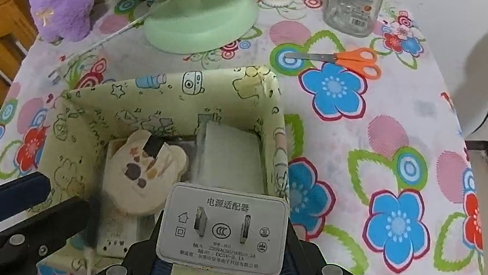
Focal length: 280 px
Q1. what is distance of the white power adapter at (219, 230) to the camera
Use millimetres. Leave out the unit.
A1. 84

